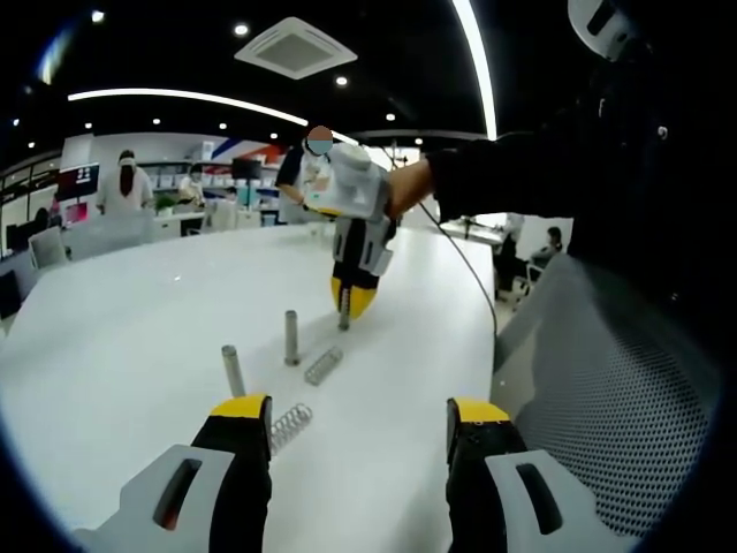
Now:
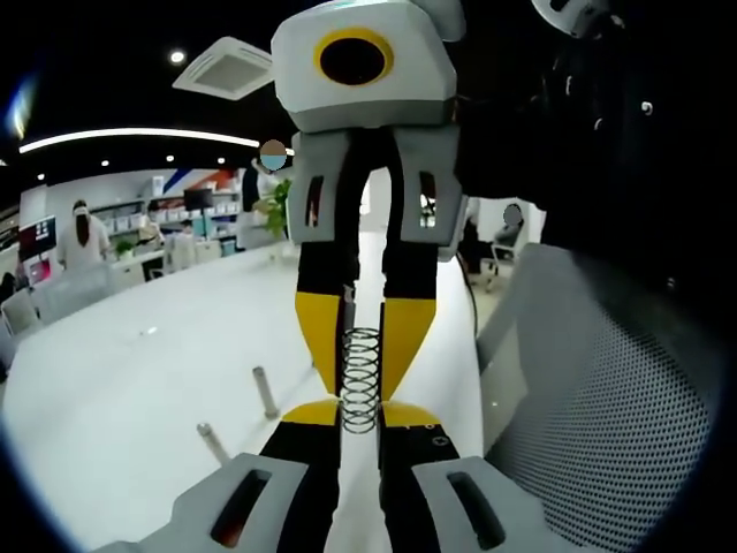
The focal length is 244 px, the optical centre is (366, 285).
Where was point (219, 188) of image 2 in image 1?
[268, 162]
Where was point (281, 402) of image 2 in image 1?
[302, 354]
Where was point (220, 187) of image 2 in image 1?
[269, 161]
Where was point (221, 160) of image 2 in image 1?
[274, 136]
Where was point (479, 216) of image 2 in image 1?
[521, 232]
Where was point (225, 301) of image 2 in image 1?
[262, 263]
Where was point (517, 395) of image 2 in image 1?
[521, 392]
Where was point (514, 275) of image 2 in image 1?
[538, 283]
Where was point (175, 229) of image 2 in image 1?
[218, 195]
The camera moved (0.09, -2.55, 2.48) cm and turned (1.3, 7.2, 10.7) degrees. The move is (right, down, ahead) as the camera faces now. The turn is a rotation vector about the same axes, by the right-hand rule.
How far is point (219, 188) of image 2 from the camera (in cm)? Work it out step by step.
Match in image 1: (268, 162)
Lens distortion: too large to triangulate
Estimated depth ≈ 429.9 cm
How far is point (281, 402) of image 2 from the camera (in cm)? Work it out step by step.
Match in image 1: (302, 354)
Lens distortion: too large to triangulate
Estimated depth ≈ 22.7 cm
